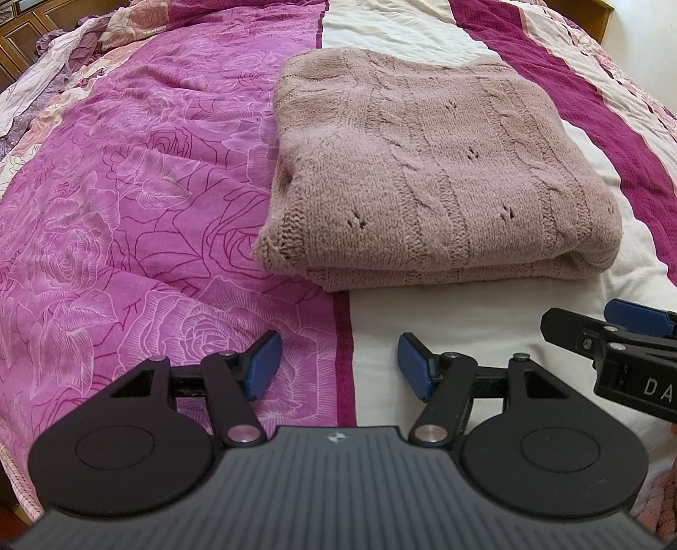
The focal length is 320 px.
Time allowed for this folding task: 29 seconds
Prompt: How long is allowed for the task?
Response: 29 seconds

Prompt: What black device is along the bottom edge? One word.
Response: Gripper

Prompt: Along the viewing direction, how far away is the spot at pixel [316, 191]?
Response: The range from the camera to the spot at pixel [316, 191] is 13.1 centimetres.

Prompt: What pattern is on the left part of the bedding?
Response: It has a rose print with outlined petals.

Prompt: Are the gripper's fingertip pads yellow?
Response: No, they're blue.

